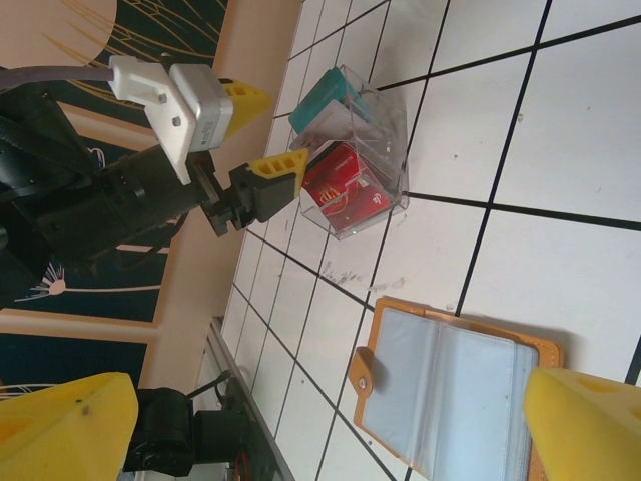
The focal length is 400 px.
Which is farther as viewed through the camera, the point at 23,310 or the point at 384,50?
the point at 23,310

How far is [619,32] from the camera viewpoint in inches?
7.77

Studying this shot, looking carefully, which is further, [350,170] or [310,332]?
[310,332]

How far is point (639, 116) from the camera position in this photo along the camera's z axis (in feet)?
0.598

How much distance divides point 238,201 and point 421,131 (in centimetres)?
15.7

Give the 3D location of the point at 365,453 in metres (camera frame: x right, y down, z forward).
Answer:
(0.035, 0.163, 0.308)

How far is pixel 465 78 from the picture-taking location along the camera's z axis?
28.8 cm

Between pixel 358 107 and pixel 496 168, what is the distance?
13.0cm

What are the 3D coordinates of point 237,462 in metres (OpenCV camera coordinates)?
(-0.104, 0.276, 0.498)

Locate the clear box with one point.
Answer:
(356,150)

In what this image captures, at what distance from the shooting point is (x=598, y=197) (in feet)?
0.627

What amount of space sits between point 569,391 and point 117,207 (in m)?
0.288

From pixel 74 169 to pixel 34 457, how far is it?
0.814 feet

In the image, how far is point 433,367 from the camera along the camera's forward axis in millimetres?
246

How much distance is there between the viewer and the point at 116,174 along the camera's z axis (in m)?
0.285

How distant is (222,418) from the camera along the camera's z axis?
49.8 cm

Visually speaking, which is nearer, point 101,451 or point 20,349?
point 101,451

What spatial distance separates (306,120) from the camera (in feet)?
1.230
